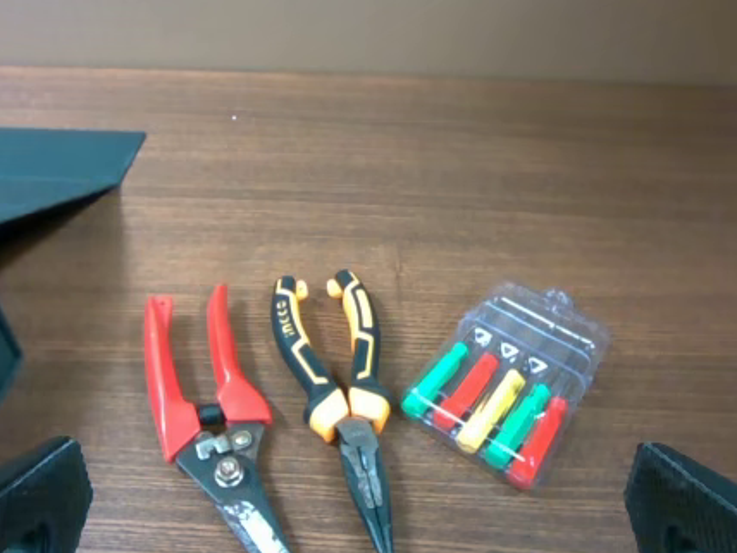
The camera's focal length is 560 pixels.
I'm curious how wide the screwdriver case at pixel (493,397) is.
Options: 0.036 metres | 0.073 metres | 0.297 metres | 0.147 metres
0.073 metres
